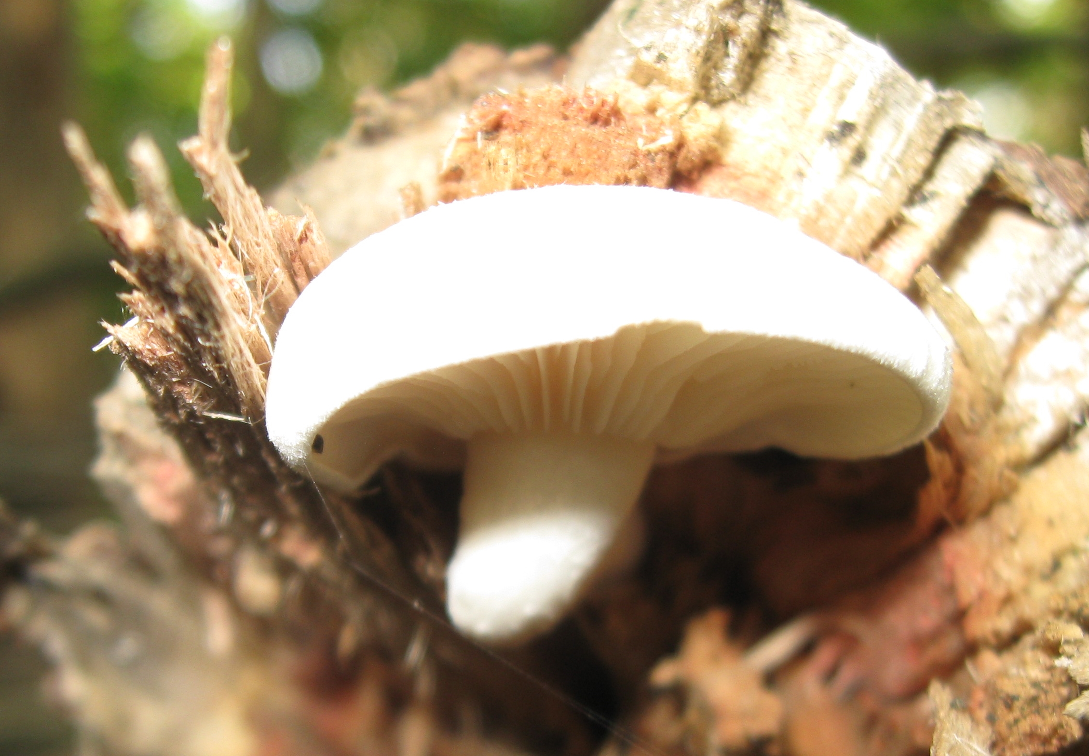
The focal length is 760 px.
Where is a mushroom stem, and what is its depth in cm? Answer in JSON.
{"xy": [536, 526], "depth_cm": 6.5}
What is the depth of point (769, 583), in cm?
8.1
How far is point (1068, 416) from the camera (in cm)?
6.5
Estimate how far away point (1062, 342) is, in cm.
6.6
